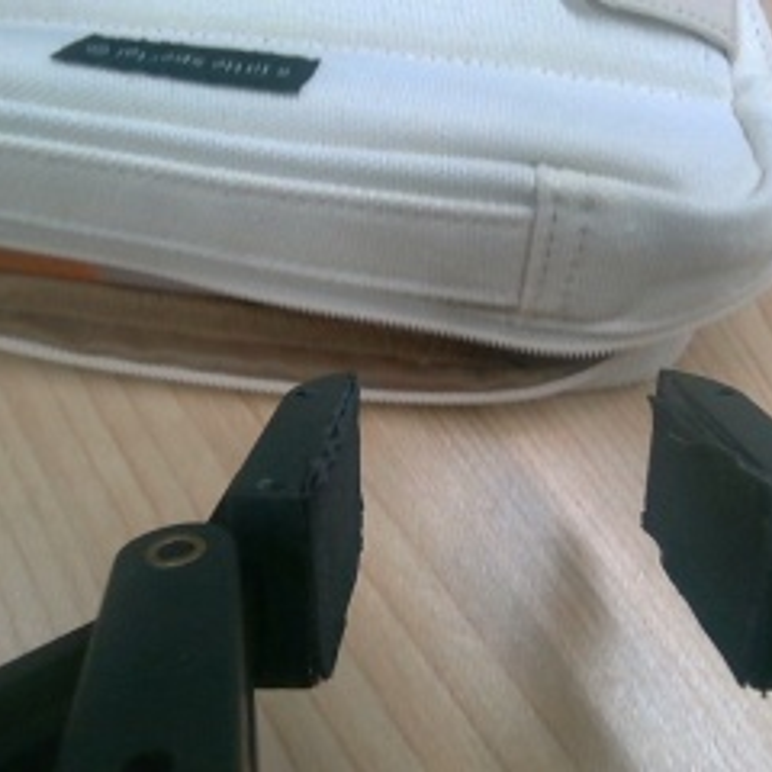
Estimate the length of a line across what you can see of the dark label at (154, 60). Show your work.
Physical span: about 4.3 cm
Edge pixels: (60, 50), (309, 77)
Apparent span = sqrt((309 - 60)^2 + (77 - 50)^2) = 250 px
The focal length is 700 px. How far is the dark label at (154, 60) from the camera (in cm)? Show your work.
Distance = focal length * physical span / apparent span = 700 * 4.3 / 250 = 12.0 cm
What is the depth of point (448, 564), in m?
0.135
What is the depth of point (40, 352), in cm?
14.3
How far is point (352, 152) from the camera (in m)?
0.111
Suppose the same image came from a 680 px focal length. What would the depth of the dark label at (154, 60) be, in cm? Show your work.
Distance = focal length * physical span / apparent span = 680 * 4.3 / 250 = 11.7 cm
